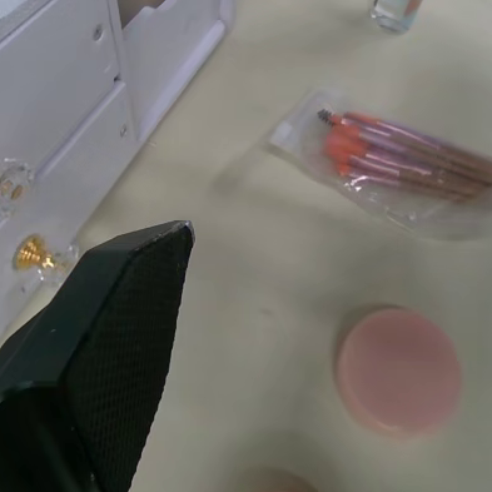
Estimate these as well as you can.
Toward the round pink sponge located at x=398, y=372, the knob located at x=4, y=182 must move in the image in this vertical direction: down.
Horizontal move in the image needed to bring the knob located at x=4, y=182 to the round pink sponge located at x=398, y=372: right.
